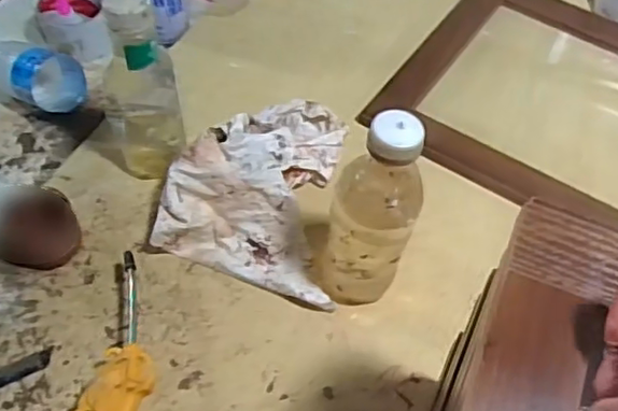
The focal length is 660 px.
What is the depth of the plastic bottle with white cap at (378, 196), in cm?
54.0
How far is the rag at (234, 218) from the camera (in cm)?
65.2
